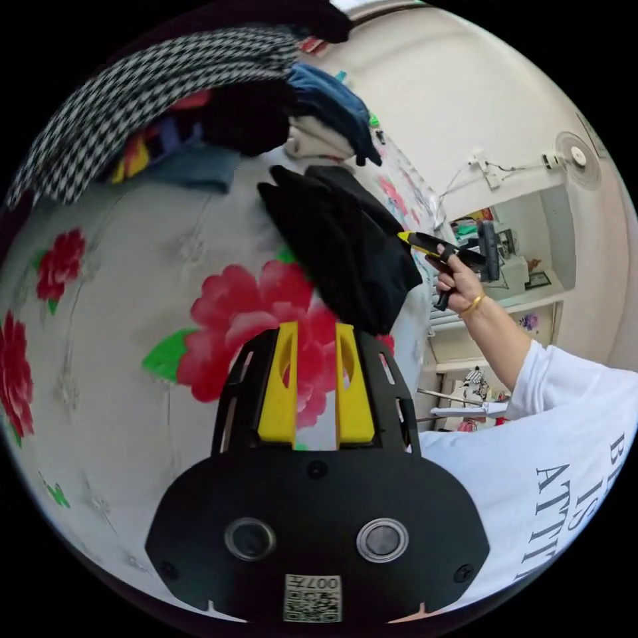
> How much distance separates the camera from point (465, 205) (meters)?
1.22m.
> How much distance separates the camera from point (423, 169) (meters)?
1.20m.
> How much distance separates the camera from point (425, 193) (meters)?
1.26m.
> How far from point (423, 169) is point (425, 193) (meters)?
0.27m.
